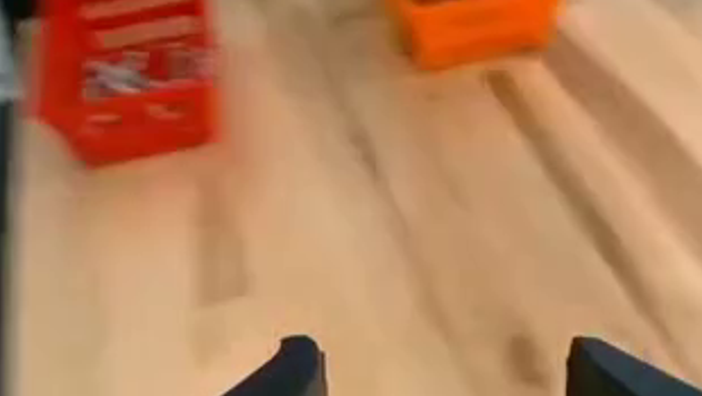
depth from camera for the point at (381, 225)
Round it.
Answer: 42cm
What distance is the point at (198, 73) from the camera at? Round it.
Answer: 54cm
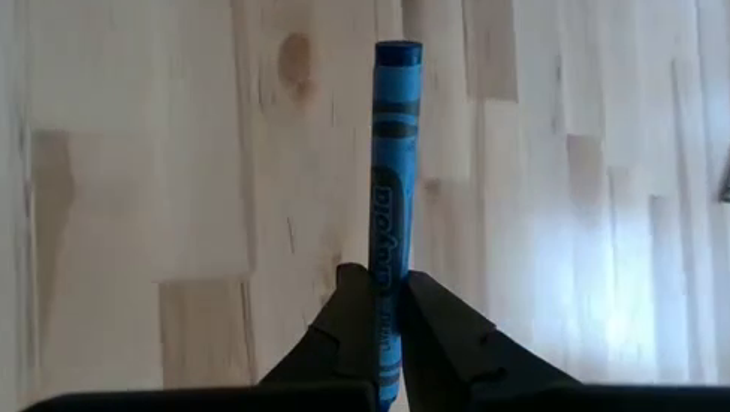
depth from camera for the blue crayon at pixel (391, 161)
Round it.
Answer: 9cm
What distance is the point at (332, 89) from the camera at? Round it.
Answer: 25cm
